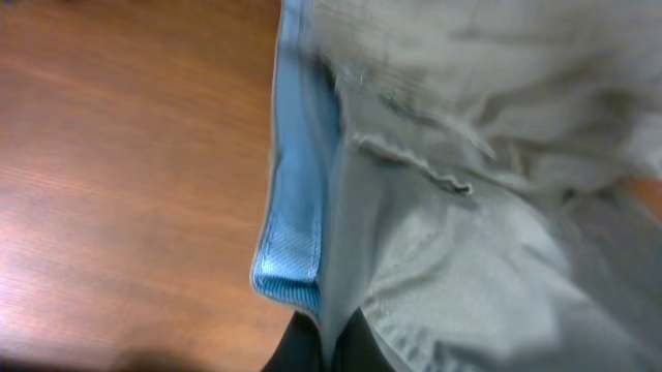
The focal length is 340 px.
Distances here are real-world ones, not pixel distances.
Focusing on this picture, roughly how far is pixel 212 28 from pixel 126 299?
22.7 centimetres

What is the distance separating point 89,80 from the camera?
0.249 m

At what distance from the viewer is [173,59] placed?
26.2 cm

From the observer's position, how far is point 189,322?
27.7 centimetres

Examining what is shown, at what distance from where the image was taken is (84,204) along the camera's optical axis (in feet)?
0.830

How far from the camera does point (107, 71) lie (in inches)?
9.90

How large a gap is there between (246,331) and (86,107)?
21.8cm

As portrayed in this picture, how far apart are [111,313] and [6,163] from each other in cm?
13.3

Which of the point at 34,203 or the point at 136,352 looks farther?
the point at 136,352

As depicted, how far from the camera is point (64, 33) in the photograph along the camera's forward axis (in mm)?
244

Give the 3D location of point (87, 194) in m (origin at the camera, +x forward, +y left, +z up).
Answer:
(0.253, 0.187, -0.007)

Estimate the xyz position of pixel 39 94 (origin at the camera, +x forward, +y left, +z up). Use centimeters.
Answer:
(24.2, 21.4, 6.7)

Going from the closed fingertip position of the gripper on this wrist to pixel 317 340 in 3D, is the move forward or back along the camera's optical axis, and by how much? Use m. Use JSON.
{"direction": "back", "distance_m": 0.029}

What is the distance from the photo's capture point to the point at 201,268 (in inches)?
10.87

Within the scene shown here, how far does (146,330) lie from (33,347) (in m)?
0.077

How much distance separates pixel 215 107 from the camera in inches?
10.69

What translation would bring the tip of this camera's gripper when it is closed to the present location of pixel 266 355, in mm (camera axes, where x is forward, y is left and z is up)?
(198, 58, -116)

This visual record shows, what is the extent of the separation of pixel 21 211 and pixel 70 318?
0.089 m

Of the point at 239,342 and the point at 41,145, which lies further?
the point at 239,342

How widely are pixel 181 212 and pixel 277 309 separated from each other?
116 mm

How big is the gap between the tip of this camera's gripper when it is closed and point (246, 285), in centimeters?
21.0

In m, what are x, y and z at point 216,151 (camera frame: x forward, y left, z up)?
(0.274, 0.095, 0.028)

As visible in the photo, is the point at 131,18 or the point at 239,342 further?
the point at 239,342

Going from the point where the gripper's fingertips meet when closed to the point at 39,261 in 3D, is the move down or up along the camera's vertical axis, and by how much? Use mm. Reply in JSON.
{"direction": "down", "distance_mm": 23}

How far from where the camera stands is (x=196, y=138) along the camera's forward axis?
0.883 ft
